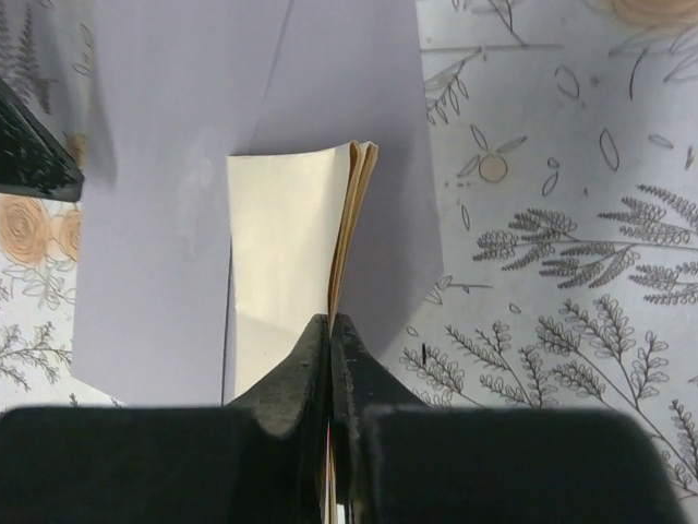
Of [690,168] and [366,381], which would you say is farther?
[690,168]

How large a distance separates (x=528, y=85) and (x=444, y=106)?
0.027 meters

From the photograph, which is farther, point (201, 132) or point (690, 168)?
point (201, 132)

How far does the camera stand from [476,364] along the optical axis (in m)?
0.173

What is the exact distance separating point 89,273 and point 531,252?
0.200 m

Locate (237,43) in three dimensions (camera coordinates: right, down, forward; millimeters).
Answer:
(-44, -85, 182)

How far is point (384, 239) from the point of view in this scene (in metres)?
0.177

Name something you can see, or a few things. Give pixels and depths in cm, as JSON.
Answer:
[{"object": "letter", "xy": [287, 251], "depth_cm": 17.1}]

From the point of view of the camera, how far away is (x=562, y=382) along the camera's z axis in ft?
0.540

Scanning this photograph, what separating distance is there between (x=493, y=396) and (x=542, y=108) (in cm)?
10.1

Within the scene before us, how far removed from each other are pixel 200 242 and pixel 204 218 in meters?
0.011

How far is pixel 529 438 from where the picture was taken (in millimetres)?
33

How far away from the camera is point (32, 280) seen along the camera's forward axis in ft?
0.788

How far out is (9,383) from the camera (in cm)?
26.0

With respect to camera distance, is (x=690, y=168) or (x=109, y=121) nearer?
(x=690, y=168)

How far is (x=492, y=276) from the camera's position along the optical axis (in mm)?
166

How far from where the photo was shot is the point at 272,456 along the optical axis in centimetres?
4.3

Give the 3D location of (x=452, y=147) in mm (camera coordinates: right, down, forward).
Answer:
(35, -39, 164)
